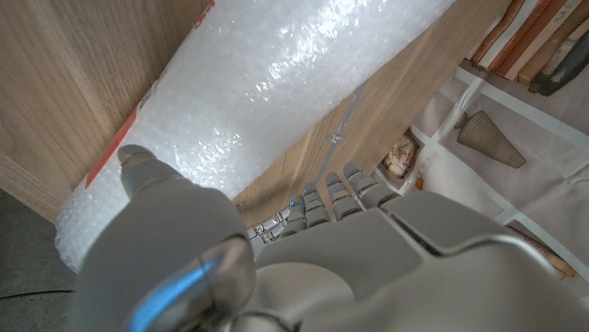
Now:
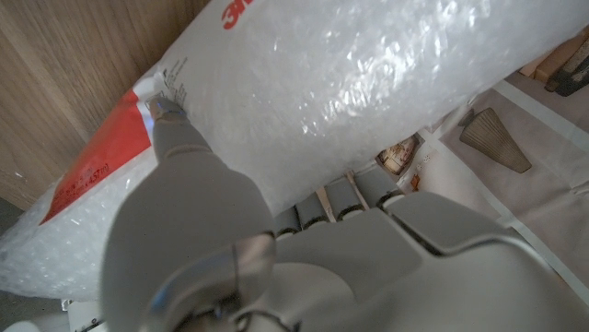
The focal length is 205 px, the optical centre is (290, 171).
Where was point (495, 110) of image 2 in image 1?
[487, 112]
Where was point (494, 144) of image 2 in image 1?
[489, 143]
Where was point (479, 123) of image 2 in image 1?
[473, 124]
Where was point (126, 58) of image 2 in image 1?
hidden
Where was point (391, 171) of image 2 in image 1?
[395, 176]
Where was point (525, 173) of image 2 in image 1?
[521, 168]
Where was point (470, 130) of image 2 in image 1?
[466, 132]
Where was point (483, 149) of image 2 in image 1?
[480, 149]
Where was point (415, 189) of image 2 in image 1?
[419, 190]
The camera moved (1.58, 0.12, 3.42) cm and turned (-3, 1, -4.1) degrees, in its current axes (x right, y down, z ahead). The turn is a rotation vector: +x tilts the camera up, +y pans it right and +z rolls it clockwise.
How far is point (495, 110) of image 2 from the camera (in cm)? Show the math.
In image 1: (487, 112)
Lens distortion: small
Corrected for the turn = (487, 112) rotated by (3, -1, 4.1) degrees = (487, 115)
Shift in x = 487 - 495 = -8 px, too small to triangulate
Depth ≈ 38.7 cm
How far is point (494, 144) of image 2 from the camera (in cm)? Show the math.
In image 1: (489, 143)
Lens distortion: small
Corrected for the turn = (489, 143) rotated by (3, -1, 4.1) degrees = (485, 147)
Shift in x = 485 - 494 = -9 px, too small to triangulate
Depth ≈ 39.9 cm
